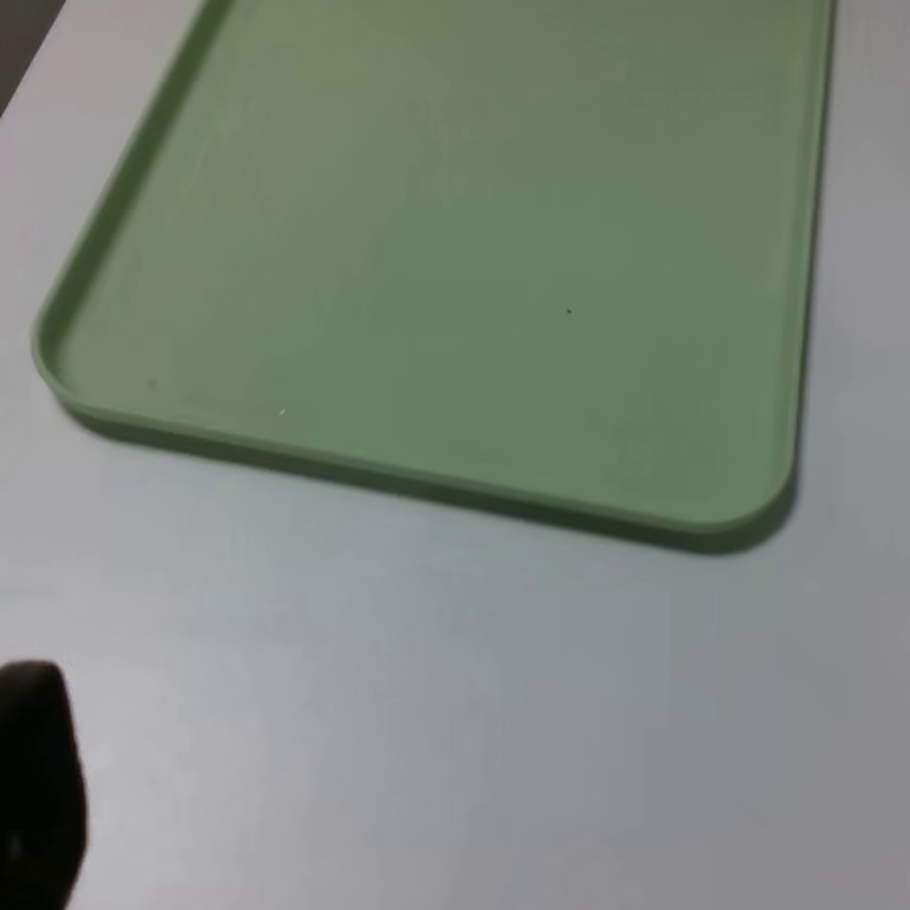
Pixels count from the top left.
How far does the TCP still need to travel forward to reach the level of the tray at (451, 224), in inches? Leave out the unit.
13.4
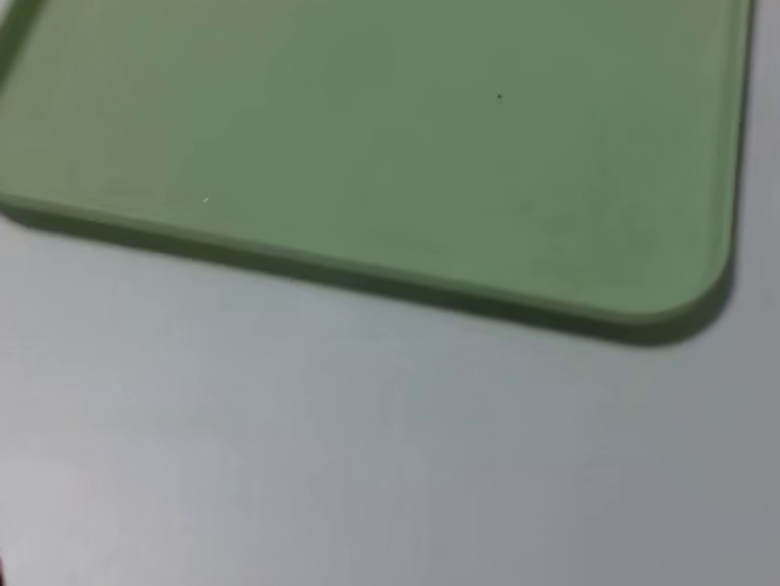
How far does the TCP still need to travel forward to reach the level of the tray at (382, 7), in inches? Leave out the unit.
13.5
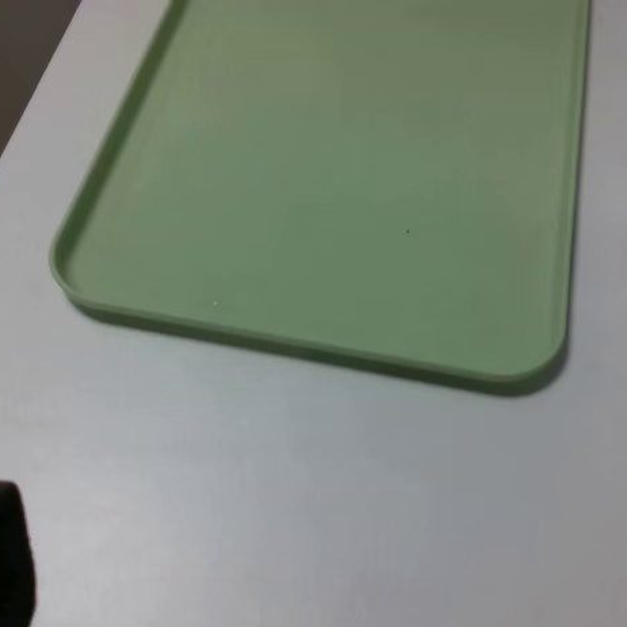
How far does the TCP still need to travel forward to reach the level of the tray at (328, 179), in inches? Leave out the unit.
13.4
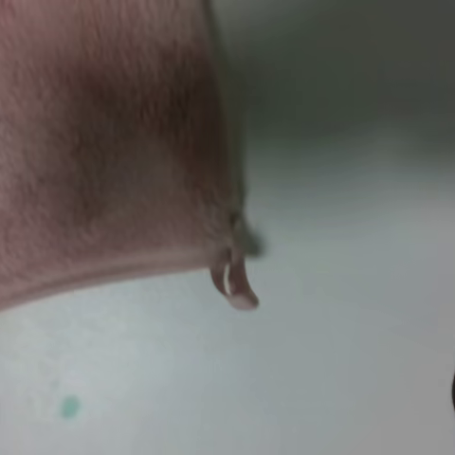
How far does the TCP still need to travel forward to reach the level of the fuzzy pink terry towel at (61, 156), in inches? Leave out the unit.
2.7
